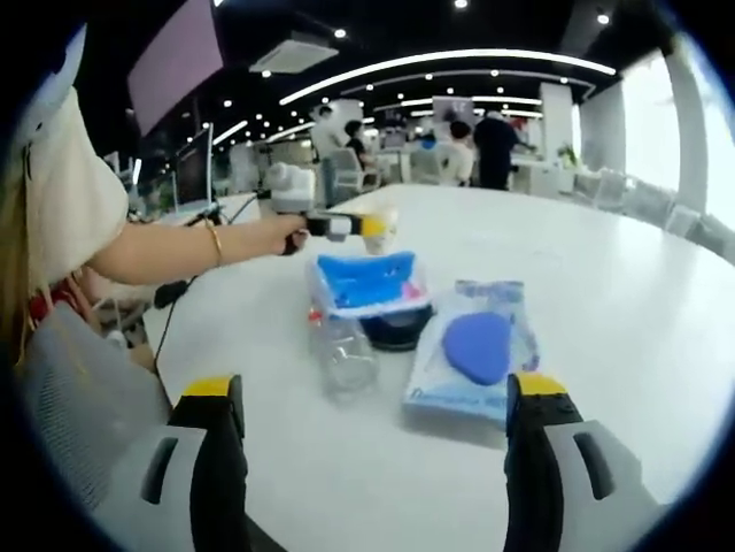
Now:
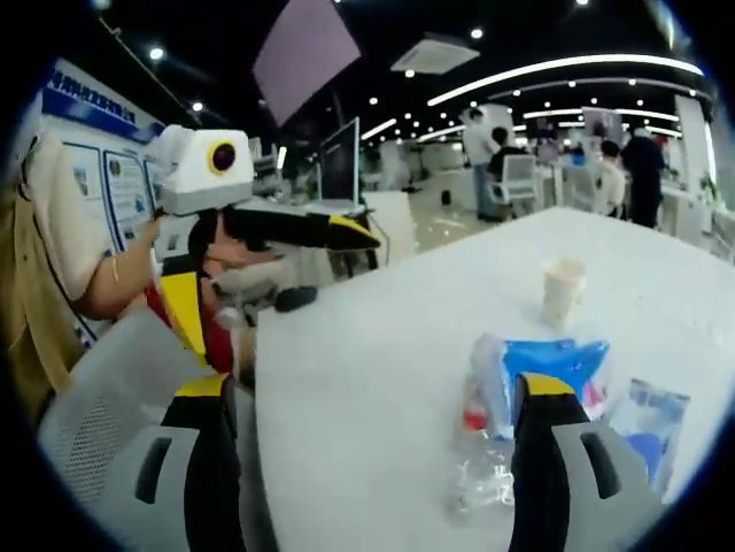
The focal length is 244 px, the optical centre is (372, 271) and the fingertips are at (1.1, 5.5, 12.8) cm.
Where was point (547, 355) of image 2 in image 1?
[358, 263]
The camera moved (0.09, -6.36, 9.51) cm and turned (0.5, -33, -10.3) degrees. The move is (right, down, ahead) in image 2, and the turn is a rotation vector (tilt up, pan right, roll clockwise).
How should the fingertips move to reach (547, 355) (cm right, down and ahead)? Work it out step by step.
In image 1: (358, 263)
Lens distortion: too large to triangulate
Estimated depth: about 15.6 cm
Right of the camera: about 14.5 cm
Down from the camera: about 7.0 cm
From the fingertips = (right, down, depth) - fingertips = (14.5, 7.0, 15.6) - (1.1, 5.5, 12.8) = (13.4, 1.5, 2.8) cm
Between the fingers? no
